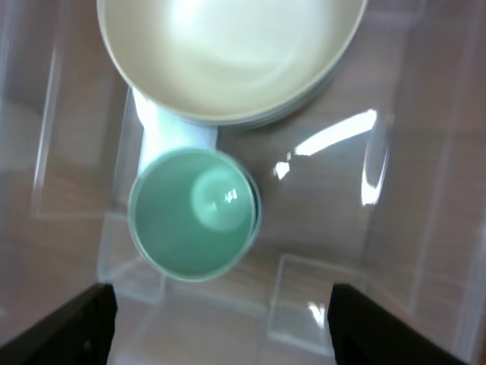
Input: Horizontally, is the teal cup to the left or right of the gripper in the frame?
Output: left
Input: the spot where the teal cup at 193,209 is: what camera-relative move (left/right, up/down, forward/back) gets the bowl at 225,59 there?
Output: 2.5 cm to the left, 12.1 cm down, 0.4 cm forward
